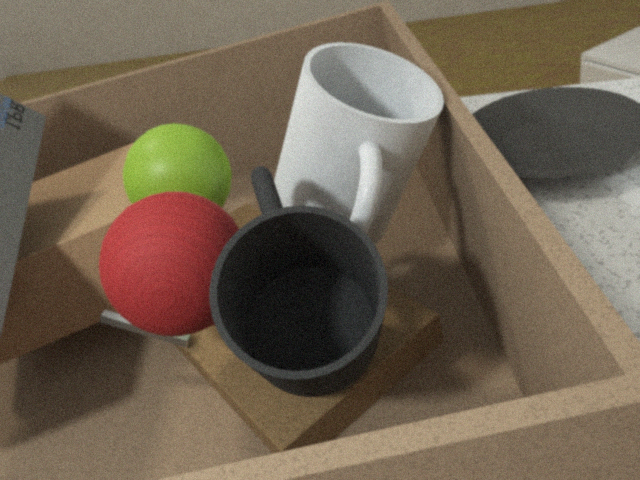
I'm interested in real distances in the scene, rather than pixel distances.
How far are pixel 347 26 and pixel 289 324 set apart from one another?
0.919 ft

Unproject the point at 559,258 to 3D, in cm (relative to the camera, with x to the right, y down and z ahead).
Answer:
(8.0, 0.6, 19.1)

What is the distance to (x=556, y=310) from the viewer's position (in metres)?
0.198

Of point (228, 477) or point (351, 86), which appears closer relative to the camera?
point (228, 477)

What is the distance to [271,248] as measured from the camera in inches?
10.50

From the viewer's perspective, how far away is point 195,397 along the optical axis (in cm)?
33.8

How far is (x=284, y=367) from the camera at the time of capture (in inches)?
11.37

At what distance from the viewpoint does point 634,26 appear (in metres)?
2.316

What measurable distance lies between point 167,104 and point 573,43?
227.6 centimetres

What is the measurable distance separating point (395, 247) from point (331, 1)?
297.1 cm

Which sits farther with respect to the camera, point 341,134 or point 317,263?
point 317,263

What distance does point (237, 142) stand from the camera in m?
0.520

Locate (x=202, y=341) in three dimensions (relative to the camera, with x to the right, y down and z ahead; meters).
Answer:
(-0.070, 0.060, 0.340)

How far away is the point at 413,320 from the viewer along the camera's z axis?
0.313 metres

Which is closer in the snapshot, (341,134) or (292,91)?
(341,134)

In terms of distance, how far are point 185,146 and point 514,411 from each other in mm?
231

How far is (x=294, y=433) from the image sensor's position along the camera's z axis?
0.899 ft
